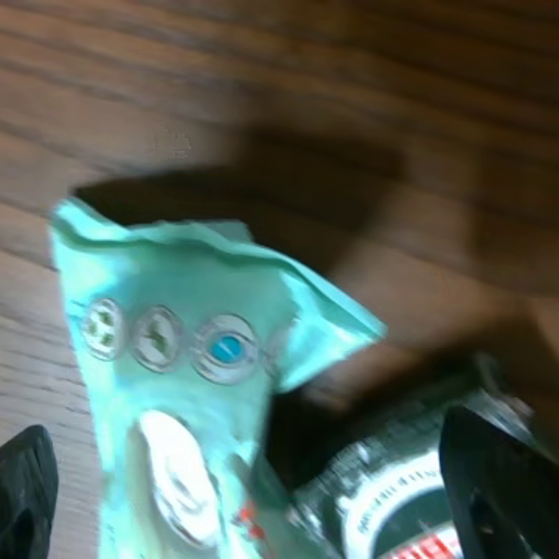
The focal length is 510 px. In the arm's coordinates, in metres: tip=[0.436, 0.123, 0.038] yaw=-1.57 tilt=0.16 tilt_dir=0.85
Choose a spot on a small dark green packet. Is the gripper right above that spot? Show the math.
Small dark green packet: at (365, 483)
Where the gripper would land: (240, 425)
Offset right in the picture ≈ 0.029 m
Offset up in the picture ≈ -0.025 m
Picture right, in the arm's axes = (cos(yaw), sin(yaw)) = (cos(-1.57), sin(-1.57)) = (0.001, -1.000)
Picture up, in the arm's axes = (-sin(yaw), cos(yaw)) = (1.000, 0.001)
Move = offset right × picture right + offset up × picture up = 0.029 × (0.001, -1.000) + (-0.025) × (1.000, 0.001) = (-0.025, -0.029) m
Target = tip + move = (0.436, 0.123) + (-0.025, -0.029) = (0.411, 0.094) m
Length of the move = √((-0.025)² + (-0.029)²) = 0.038 m
Lined up (within 0.02 m)? 0.038 ≥ 0.02, so no
